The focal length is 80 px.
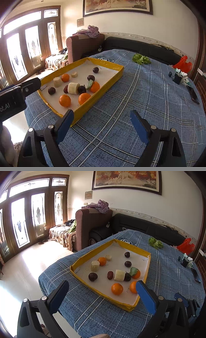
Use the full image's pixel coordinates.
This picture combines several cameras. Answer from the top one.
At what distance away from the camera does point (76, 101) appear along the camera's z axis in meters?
0.222

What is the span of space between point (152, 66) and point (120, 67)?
0.293 m

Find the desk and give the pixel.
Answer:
(129, 102)

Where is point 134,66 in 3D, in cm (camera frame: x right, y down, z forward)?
(19.0, -12.7, 41.6)

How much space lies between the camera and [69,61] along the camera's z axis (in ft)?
4.538

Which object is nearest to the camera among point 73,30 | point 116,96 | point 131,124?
point 131,124

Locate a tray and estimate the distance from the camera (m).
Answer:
(113, 79), 0.262 m

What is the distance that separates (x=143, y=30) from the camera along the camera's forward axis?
1136 mm

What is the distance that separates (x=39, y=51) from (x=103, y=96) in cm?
316.6

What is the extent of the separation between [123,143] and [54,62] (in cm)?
220.2

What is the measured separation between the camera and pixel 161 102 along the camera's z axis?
0.217 meters

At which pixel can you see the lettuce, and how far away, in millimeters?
(141,59), 491 millimeters

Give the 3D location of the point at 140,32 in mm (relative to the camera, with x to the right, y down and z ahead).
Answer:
(813, -1172, 1198)

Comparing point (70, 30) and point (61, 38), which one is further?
point (61, 38)

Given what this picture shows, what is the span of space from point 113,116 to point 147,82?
225 millimetres

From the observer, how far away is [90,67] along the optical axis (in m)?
0.388

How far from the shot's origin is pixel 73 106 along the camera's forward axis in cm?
20.7

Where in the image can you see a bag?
[182, 65]

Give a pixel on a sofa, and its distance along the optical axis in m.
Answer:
(129, 45), 1.327 m

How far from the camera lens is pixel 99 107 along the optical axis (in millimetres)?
210

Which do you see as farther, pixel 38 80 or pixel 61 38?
pixel 61 38

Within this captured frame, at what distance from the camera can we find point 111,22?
54.38 inches
